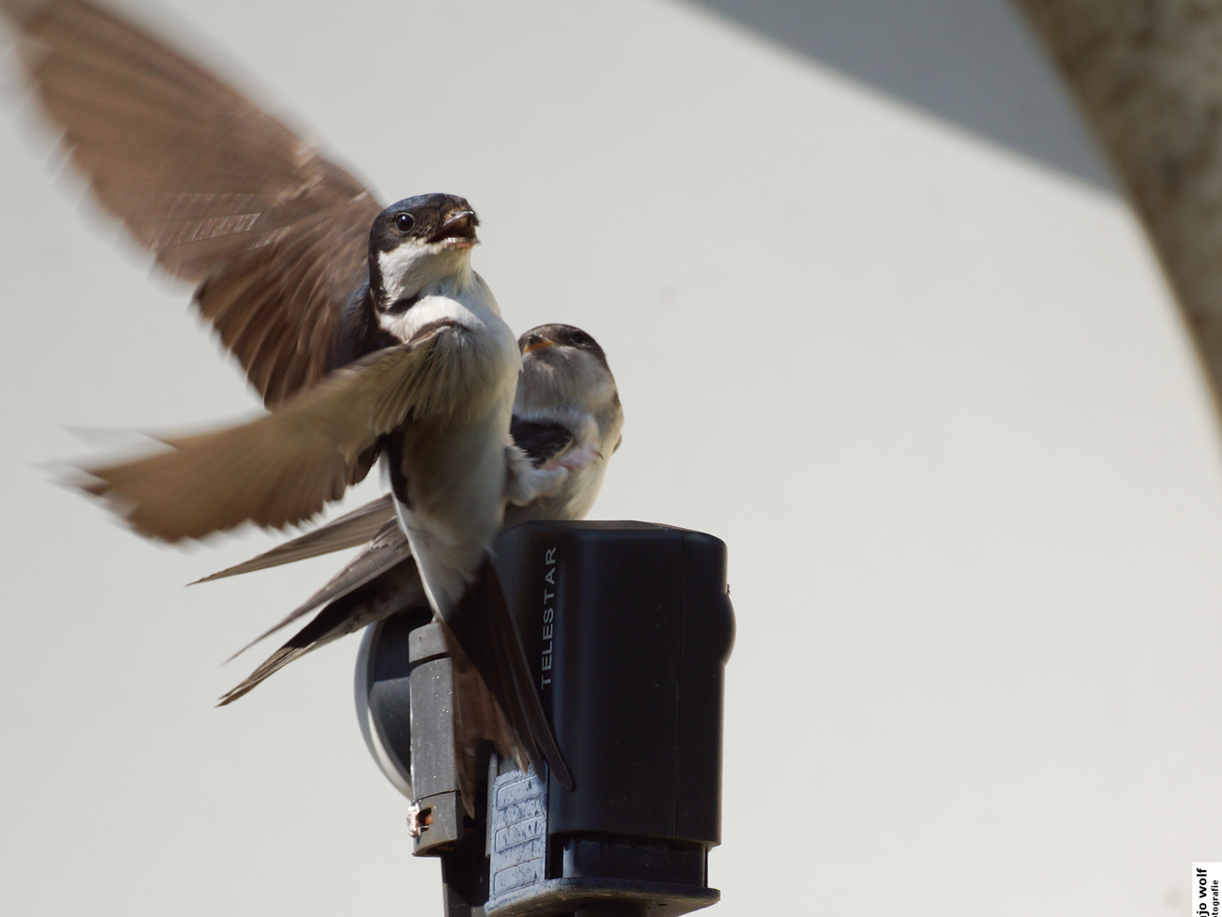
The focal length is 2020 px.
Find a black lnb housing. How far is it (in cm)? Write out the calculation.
Position in the image: (614, 716)
Edges: (602, 899), (629, 522)
Span in the image = sqrt((629 - 602)^2 + (899 - 522)^2) = 378 px
Real span: about 8.5 cm
Depth = focal length * real span / span in the image = 2020 * 8.5 / 378 = 45.4 cm
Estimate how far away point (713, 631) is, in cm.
46.1
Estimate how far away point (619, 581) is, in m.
0.459
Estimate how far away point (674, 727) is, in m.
0.452
